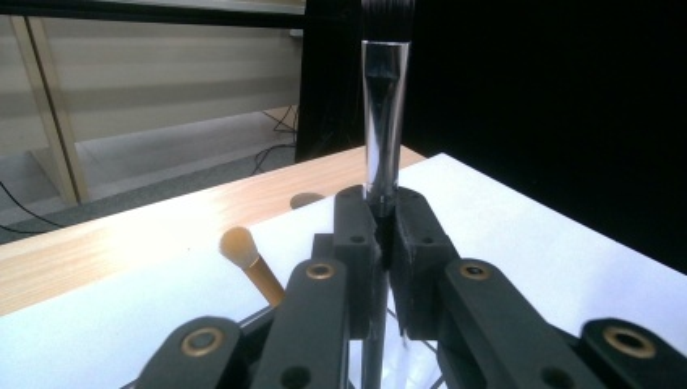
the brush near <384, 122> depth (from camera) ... 81 mm
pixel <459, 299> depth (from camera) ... 64 mm
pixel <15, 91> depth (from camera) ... 992 mm
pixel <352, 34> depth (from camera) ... 1254 mm
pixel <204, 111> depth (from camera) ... 1475 mm
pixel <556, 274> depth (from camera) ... 347 mm
